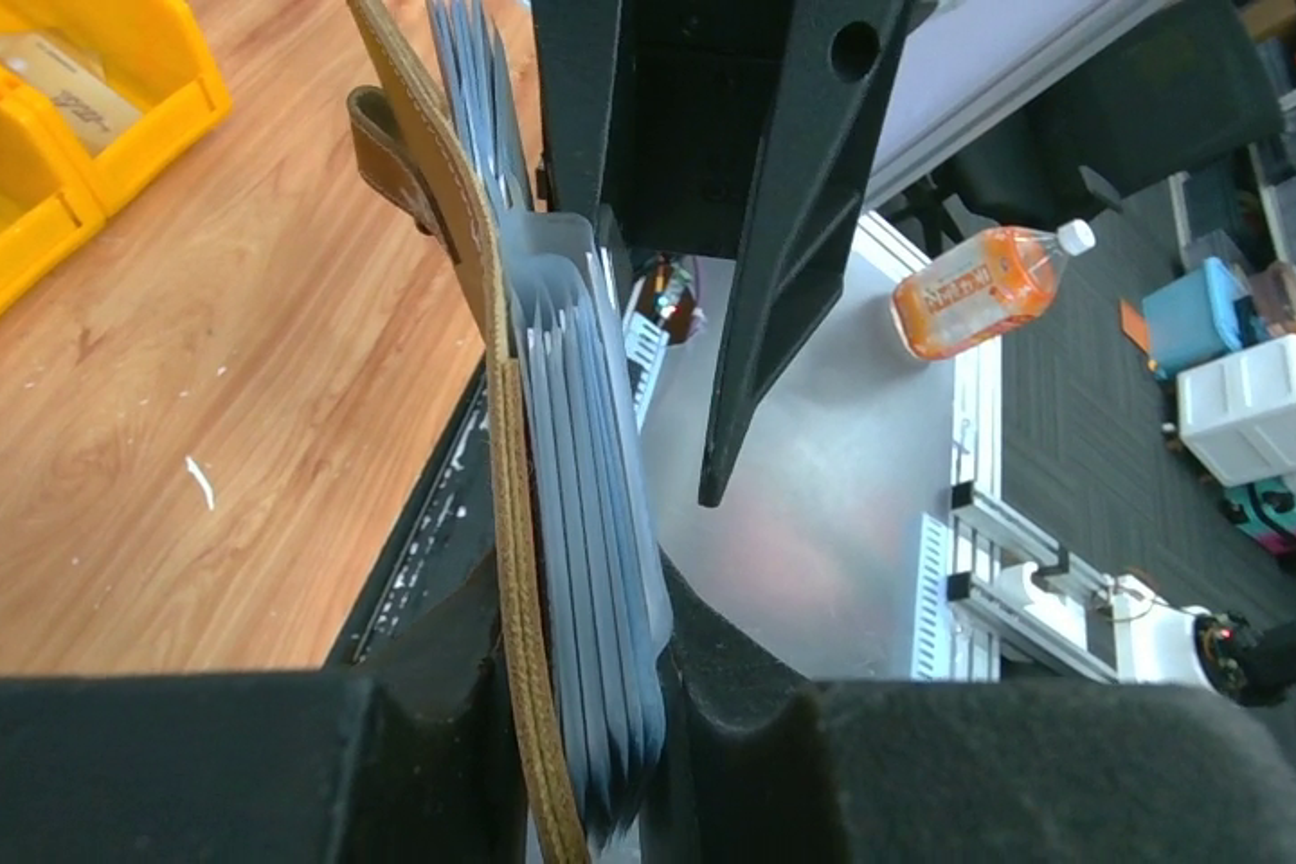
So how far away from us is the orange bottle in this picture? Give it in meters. around 0.790 m
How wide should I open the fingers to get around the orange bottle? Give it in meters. around 0.102 m
